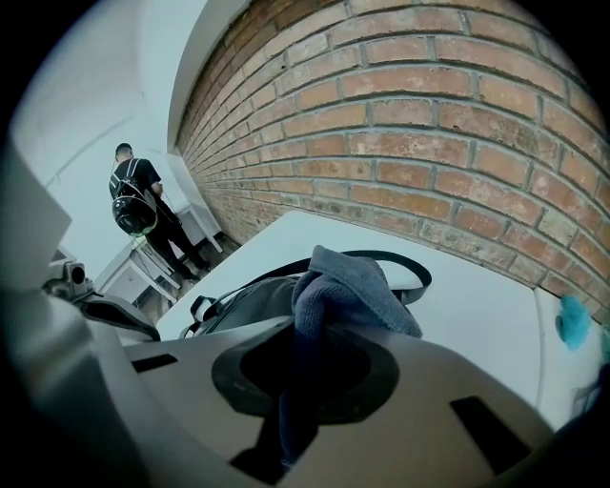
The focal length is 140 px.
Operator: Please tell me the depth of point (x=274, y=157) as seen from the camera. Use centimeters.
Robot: 44.4
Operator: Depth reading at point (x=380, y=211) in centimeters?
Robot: 32.8
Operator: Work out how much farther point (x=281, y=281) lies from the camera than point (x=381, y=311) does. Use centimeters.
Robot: 9.1
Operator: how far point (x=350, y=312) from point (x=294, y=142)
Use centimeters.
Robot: 43.4
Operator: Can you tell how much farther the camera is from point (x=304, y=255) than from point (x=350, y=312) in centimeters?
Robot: 26.1
